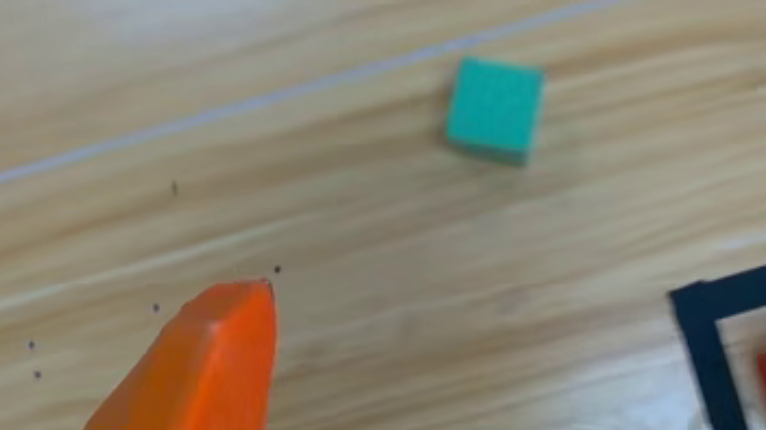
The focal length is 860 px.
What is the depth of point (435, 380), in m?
0.435
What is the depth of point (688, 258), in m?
0.433
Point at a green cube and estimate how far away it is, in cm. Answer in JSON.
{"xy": [494, 108], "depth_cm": 40.5}
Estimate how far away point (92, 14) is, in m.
0.464
